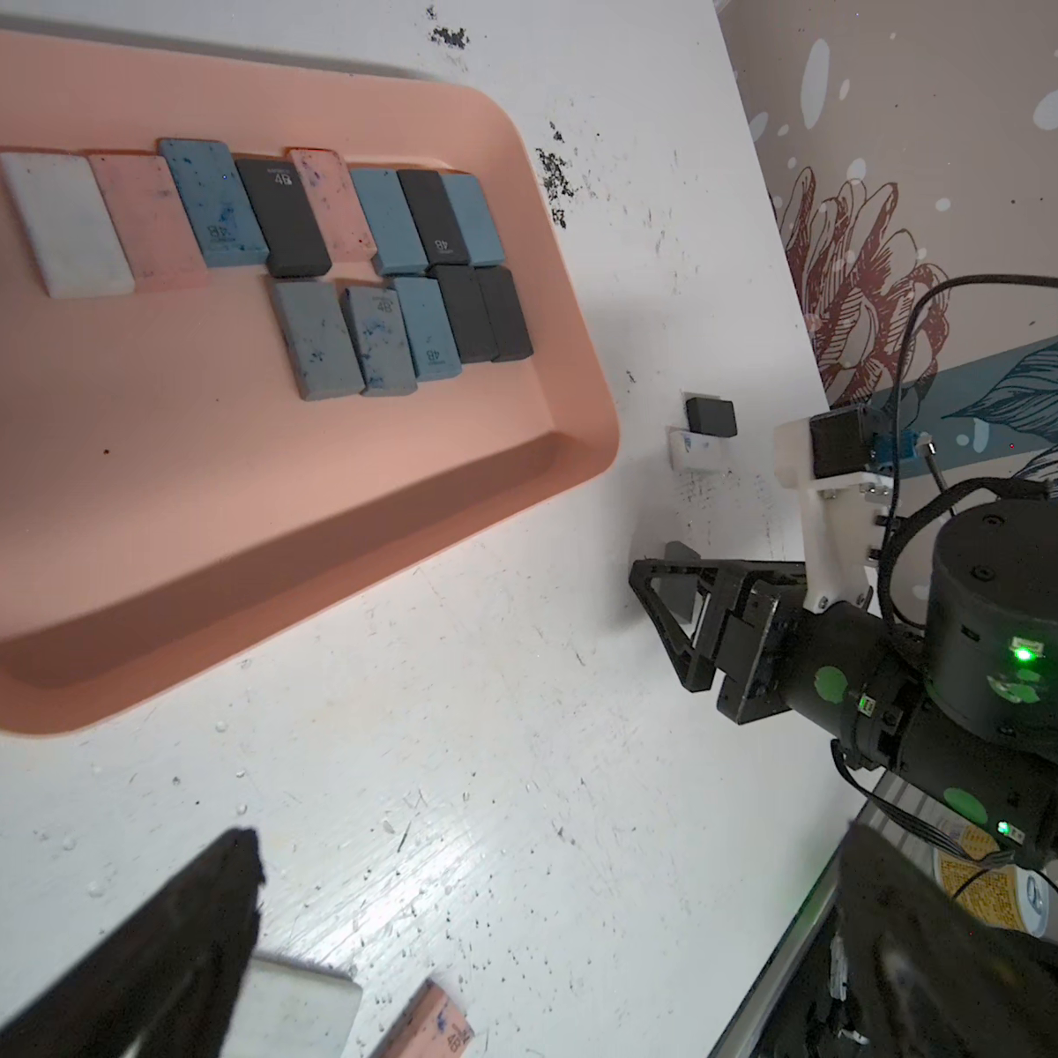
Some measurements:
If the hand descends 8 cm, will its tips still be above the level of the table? Yes.
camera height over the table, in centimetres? 25.1
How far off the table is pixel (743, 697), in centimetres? 8.0
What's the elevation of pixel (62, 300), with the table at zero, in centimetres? 0.0
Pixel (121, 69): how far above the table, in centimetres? 3.4
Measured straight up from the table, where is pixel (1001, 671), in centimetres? 18.9
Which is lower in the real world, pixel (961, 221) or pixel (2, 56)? pixel (2, 56)
